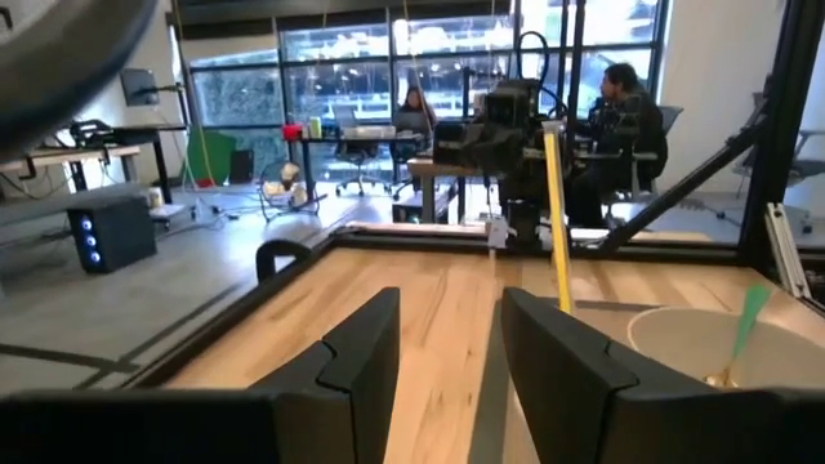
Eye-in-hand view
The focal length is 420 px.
Operator: Compute the distance from the fingertips to the bowl @ (679, 335).
(1) 0.110 meters
(2) 0.694 meters
(3) 0.376 meters
(4) 0.203 meters
Robot: (3)
